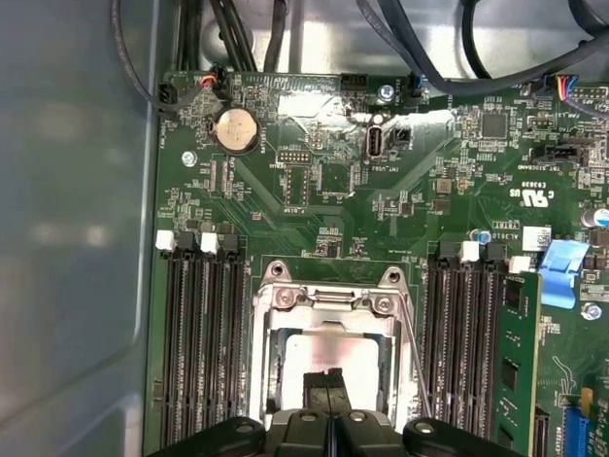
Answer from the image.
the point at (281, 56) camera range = 20 centimeters
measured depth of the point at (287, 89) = 19 centimeters
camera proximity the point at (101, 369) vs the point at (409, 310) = the point at (101, 369)
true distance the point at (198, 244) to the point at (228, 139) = 5 centimeters
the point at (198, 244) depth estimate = 18 centimeters
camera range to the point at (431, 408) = 18 centimeters
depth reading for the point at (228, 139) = 18 centimeters
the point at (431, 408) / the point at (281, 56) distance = 19 centimeters
